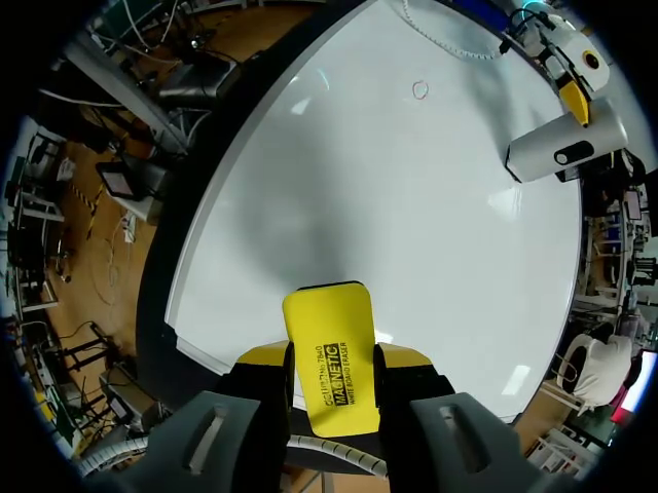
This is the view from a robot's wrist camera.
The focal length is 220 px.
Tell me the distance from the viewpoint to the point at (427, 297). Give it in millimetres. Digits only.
189
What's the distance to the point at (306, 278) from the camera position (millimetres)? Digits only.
183
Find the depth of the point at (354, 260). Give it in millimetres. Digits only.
186
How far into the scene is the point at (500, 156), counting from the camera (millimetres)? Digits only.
200
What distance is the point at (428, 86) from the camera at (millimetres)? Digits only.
196
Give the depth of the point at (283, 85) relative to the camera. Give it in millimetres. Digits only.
185
